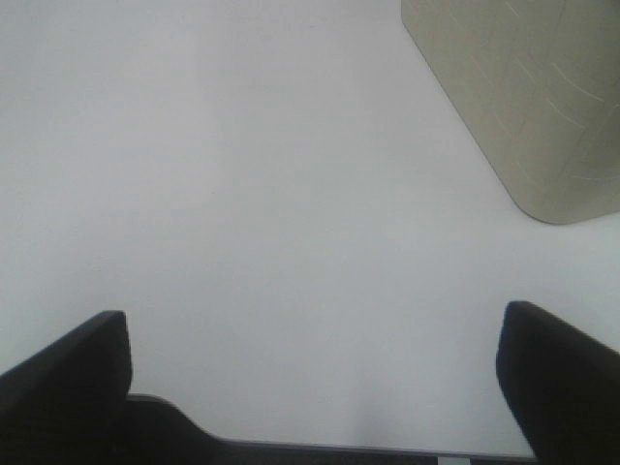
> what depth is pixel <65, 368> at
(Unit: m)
Close to 0.091 m.
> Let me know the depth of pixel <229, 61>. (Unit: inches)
Close to 20.3 in.
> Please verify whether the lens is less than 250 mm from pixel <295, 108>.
No.
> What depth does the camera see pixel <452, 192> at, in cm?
Looks like 40.6 cm.
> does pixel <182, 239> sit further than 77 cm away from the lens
No.
